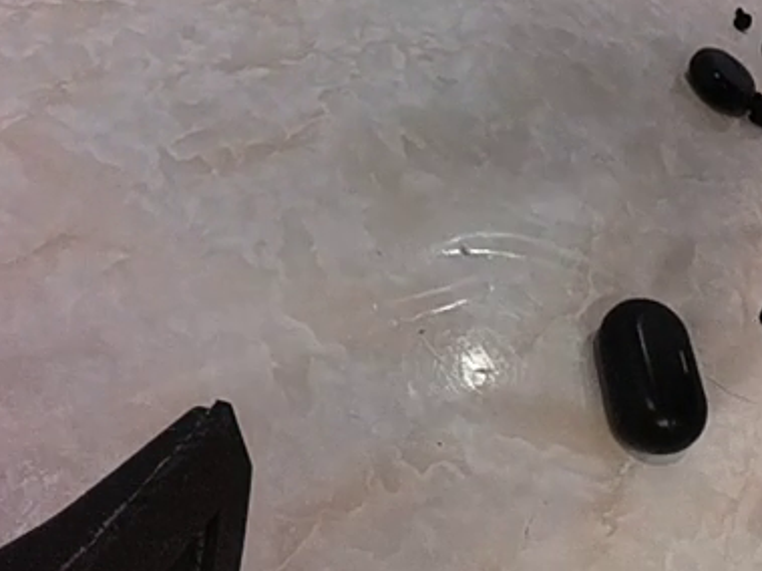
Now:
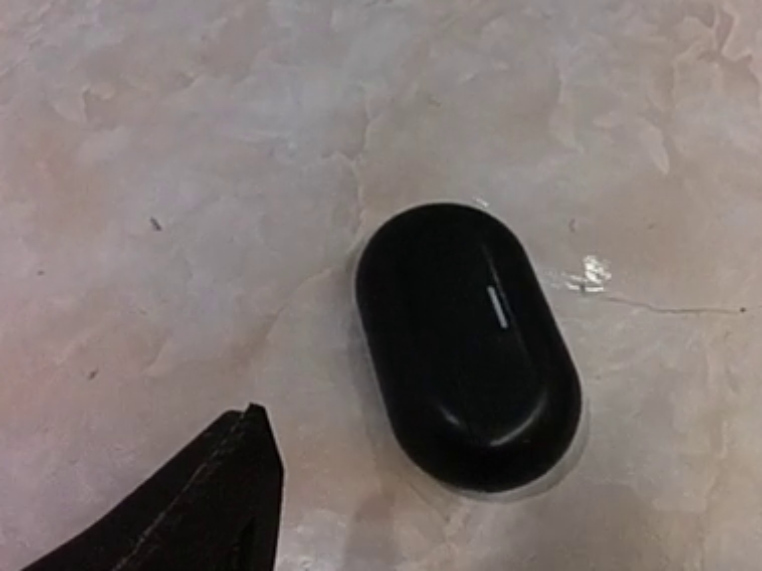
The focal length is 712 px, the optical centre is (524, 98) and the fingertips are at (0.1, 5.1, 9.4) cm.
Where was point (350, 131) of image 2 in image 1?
[583, 238]
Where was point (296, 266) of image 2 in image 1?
[551, 307]
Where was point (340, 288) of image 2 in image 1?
[576, 328]
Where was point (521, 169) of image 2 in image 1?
[672, 295]
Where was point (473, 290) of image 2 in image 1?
[672, 349]
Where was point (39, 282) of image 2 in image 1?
[377, 259]
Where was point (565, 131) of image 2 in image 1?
[695, 282]
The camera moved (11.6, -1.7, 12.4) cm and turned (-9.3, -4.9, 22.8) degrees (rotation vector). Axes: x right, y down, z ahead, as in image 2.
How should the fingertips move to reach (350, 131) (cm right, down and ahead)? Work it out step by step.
In image 1: (583, 238)
Lens distortion: small
With the camera's turn undone = (583, 238) rotated by (9.3, 4.9, -22.8) degrees = (669, 79)
Shift in x = 669 − 350 = 319 px
Pixels from centre = 669 − 524 = 145 px
Depth = (focal length × move right − pixels from centre × move ahead) / shift = (712 × 11.6 − 145 × 12.4) / 319 = (8259.2 − 1798) / 319 = 6461.2 / 319 = 20.3 cm
Right of the camera ≈ -5.1 cm
Down from the camera ≈ 1.0 cm
From the fingertips = (right, down, depth) − fingertips = (-5.1, 1.0, 20.3) − (0.1, 5.1, 9.4) = (-5.2, -4.1, 10.9) cm
Between the fingers? no
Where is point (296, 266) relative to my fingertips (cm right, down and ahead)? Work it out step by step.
In image 1: (551, 307)
Lens distortion: significant, but it mostly cancels in the depth
With the camera's turn undone = (551, 307) rotated by (9.3, 4.9, -22.8) degrees = (664, 153)
Shift in x = 664 − 296 = 368 px
Pixels from centre = 664 − 524 = 140 px
Depth = (focal length × move right − pixels from centre × move ahead) / shift = (712 × 11.6 − 140 × 12.4) / 368 = (8259.2 − 1736) / 368 = 6523.2 / 368 = 17.7 cm
Right of the camera ≈ -6.0 cm
Down from the camera ≈ 4.4 cm
From the fingertips = (right, down, depth) − fingertips = (-6.0, 4.4, 17.7) − (0.1, 5.1, 9.4) = (-6.1, -0.7, 8.3) cm
Between the fingers? no
